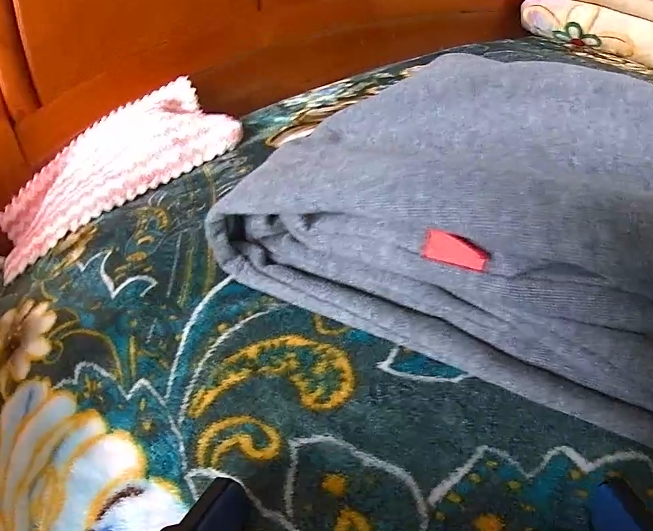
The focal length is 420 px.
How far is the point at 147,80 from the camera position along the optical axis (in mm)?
396

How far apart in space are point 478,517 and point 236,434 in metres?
0.079

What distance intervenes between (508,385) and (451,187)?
0.066 m

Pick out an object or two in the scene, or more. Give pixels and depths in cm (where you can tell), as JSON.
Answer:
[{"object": "orange wooden headboard", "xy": [172, 5]}, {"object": "small red tag", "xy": [454, 252], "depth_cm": 12.2}, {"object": "teal floral blanket", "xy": [341, 492], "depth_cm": 10.3}, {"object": "pink knitted cloth", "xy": [118, 168], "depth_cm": 32.4}, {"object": "folded grey garment", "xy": [544, 222], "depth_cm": 10.1}]

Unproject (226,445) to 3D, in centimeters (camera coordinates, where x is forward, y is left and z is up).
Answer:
(12.2, 3.4, -5.5)

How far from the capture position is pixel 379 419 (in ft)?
0.398

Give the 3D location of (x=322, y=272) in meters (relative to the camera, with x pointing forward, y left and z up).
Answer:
(0.169, 0.002, -0.003)

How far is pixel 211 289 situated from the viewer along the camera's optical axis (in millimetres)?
189

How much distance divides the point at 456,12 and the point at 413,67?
0.228 m

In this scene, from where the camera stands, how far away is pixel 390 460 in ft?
0.357

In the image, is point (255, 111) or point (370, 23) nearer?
point (255, 111)

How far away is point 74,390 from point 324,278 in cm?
12.1

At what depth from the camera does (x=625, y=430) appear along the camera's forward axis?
9.4 centimetres

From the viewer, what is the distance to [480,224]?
0.113 meters

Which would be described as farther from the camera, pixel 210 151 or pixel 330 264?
pixel 210 151

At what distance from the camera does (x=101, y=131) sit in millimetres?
365

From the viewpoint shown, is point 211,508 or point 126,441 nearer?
point 211,508

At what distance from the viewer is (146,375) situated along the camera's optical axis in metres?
0.153
